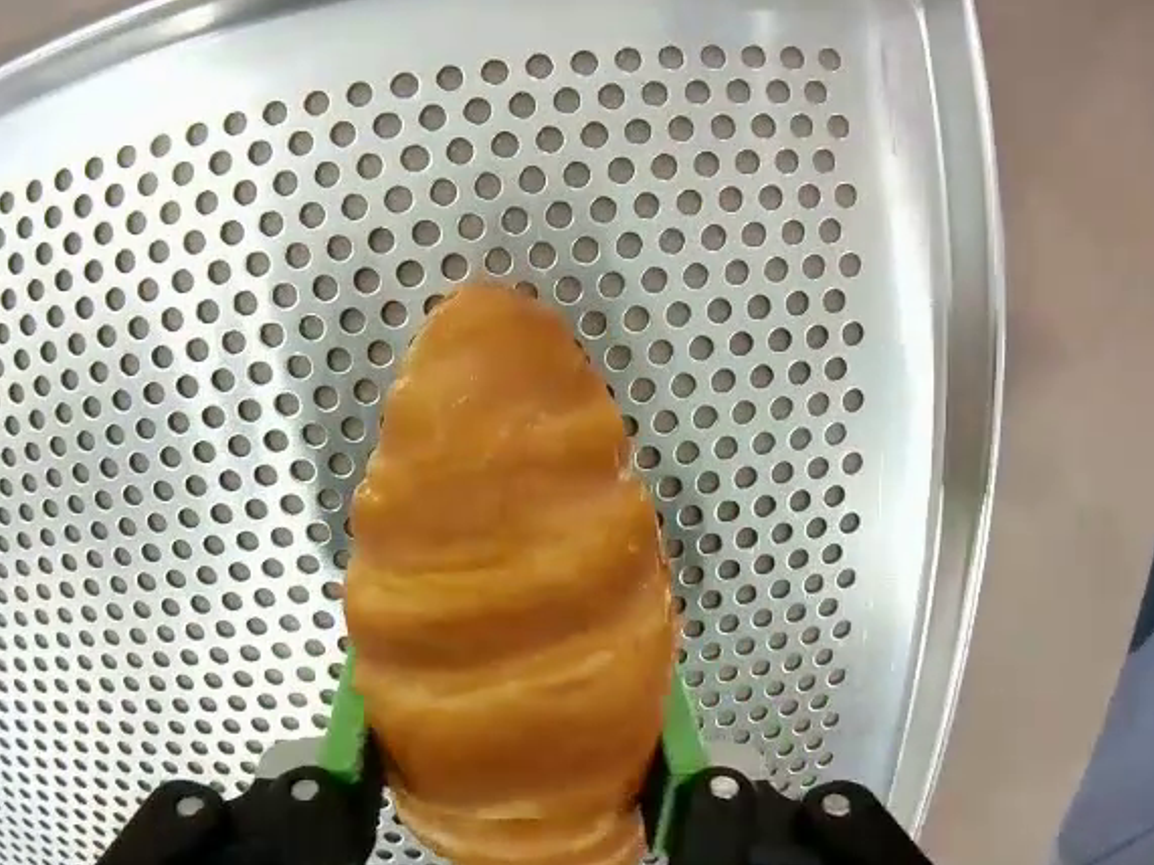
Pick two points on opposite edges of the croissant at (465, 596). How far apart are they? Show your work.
Actual span ~ 5.3 cm
Endpoints: (345, 586), (672, 614)
Span in pixels = sqrt((672 - 345)**2 + (614 - 586)**2) = 328 px
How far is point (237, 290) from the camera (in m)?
0.132
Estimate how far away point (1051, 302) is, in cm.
13.3
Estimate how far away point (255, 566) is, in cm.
15.3
